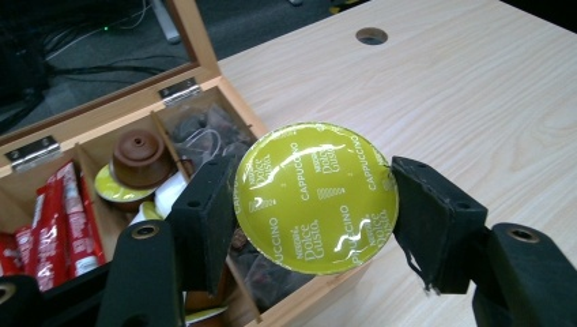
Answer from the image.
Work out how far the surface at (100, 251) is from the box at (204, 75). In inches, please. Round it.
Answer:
about 7in
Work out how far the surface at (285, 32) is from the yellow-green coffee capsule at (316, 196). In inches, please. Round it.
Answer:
about 68in
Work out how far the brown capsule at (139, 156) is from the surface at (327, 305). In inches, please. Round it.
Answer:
about 7in
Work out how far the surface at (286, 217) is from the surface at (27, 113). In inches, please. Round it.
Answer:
about 70in
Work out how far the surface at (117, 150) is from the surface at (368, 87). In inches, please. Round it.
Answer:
about 12in
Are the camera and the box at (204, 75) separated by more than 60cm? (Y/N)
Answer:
N
